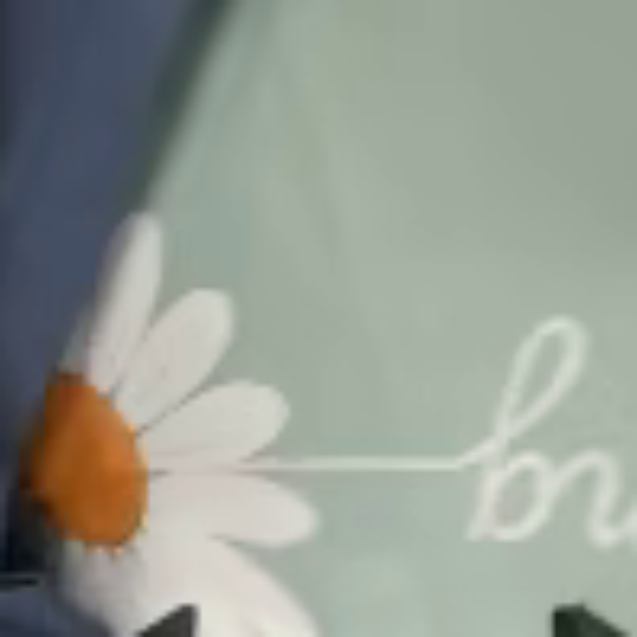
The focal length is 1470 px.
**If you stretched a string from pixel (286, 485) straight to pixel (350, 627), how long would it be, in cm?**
Somewhere around 2.9 centimeters.

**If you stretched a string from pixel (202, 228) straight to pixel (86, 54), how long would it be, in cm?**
Somewhere around 3.7 centimeters.

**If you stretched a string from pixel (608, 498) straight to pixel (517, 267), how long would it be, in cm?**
Somewhere around 4.0 centimeters.

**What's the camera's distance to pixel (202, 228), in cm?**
26.8 centimeters.

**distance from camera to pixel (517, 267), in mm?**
I'd say 229 millimeters.

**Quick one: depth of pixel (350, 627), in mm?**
Approximately 275 millimeters.

